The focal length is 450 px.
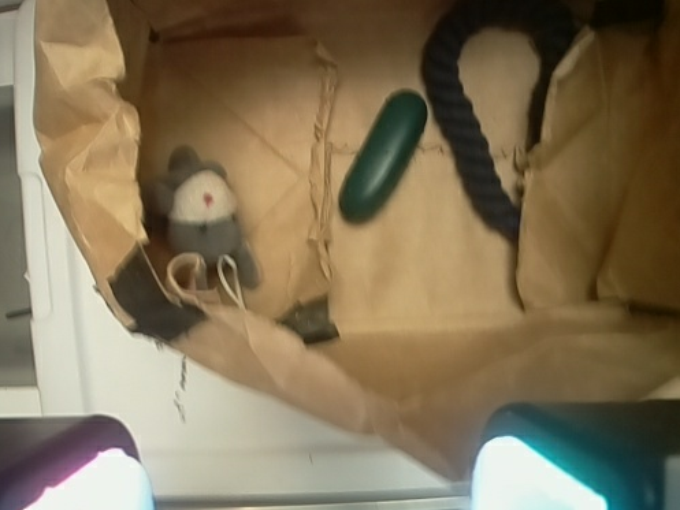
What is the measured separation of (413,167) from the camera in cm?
25.2

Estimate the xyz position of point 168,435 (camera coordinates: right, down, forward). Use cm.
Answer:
(-9.7, 10.3, 24.1)

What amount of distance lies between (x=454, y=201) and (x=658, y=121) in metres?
0.100

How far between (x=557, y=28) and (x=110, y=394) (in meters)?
0.310

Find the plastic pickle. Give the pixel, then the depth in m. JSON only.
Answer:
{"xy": [385, 156], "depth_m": 0.231}

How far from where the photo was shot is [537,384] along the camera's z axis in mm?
156

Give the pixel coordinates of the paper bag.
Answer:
(330, 363)

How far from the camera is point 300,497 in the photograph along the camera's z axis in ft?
0.804

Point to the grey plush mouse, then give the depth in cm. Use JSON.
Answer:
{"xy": [205, 216], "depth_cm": 19.7}

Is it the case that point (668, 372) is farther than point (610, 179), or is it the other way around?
point (610, 179)

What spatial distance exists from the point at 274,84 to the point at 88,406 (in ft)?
0.686

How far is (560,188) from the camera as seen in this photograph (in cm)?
25.3

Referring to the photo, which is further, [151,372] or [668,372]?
[151,372]

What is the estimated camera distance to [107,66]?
0.130 m

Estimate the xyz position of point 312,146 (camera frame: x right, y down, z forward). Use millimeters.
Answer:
(-14, -57, 244)

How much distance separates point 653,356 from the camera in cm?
15.3

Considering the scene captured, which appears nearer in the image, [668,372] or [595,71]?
[668,372]

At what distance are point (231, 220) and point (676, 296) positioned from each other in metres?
0.191

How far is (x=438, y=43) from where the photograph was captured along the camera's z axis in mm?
238

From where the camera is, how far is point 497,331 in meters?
0.246

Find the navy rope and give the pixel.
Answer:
(446, 82)
